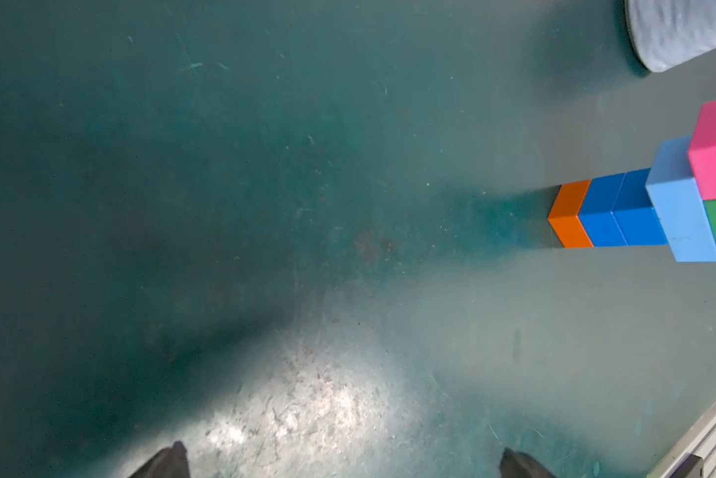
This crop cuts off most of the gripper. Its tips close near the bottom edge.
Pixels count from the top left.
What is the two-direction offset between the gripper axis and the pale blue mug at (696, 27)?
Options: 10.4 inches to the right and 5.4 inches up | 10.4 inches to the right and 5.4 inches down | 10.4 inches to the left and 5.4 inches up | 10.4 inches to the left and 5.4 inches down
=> 10.4 inches to the right and 5.4 inches up
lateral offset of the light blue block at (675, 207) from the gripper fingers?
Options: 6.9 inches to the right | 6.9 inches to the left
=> 6.9 inches to the right
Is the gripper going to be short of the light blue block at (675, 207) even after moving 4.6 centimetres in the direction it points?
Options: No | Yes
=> Yes
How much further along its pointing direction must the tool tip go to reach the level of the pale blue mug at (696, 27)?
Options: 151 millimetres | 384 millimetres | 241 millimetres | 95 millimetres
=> 241 millimetres
